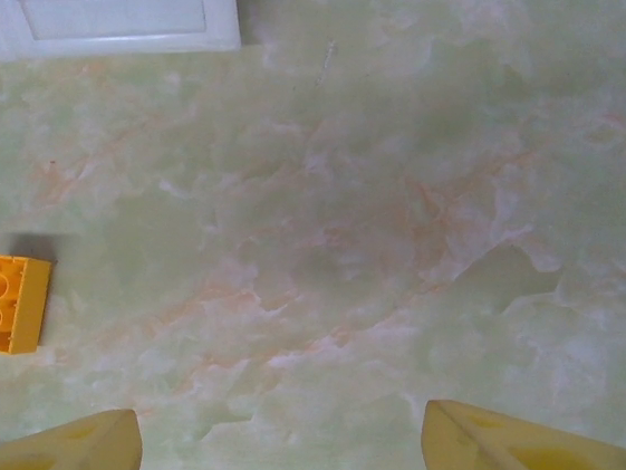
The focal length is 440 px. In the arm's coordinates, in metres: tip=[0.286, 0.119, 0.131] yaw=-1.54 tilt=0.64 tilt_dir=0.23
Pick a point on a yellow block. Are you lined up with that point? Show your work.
Yellow block: pixel (7, 287)
Going straight down, the gripper lands at: (316, 377)
Offset right in the image ≈ -0.150 m
Offset up in the image ≈ 0.046 m
Image right, in the arm's axes = (cos(yaw), sin(yaw)) = (cos(-1.54), sin(-1.54)) = (0.031, -1.000)
Image up, in the arm's axes = (-sin(yaw), cos(yaw)) = (1.000, 0.031)
Move = offset right · image right + offset up · image up = -0.150 · (0.031, -1.000) + 0.046 · (1.000, 0.031) = (0.041, 0.151) m
New position = tip + move = (0.286, 0.119) + (0.041, 0.151) = (0.327, 0.270) m
Distance to move = √(0.041² + 0.151²) = 0.156 m
Lined up (within 0.02 m)? 0.156 ≥ 0.02, so no
